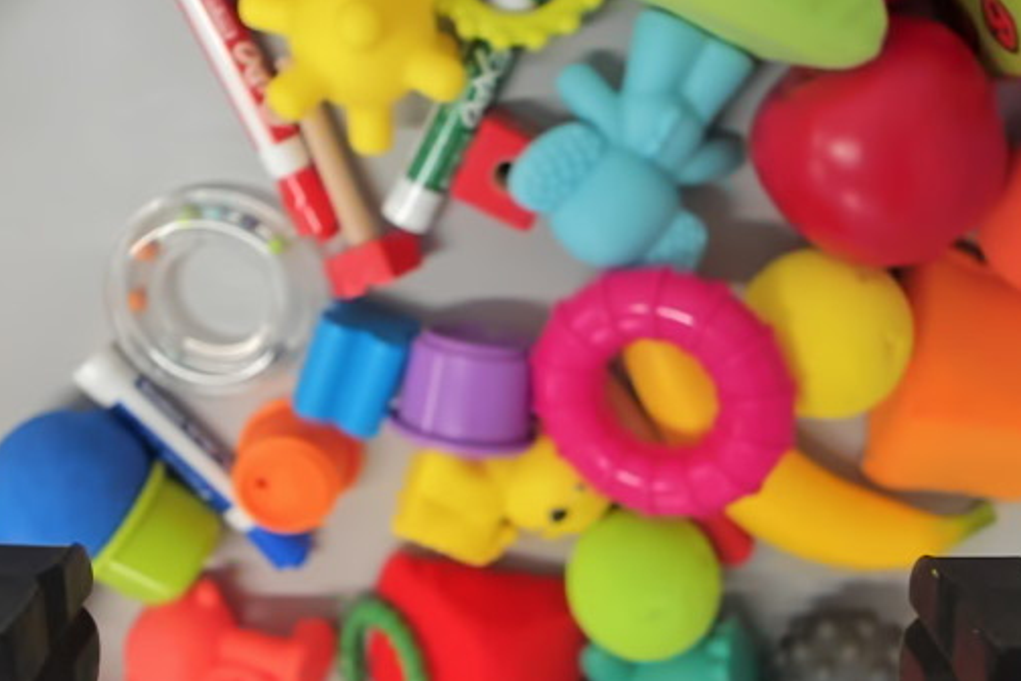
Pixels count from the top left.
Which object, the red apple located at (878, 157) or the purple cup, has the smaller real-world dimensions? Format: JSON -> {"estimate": "purple cup"}
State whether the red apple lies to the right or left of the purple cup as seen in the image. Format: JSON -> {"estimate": "right"}
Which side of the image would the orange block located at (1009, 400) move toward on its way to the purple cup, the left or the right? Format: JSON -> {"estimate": "left"}
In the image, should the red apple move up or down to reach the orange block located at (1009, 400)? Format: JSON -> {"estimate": "down"}
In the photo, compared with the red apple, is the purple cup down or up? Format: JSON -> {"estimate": "down"}
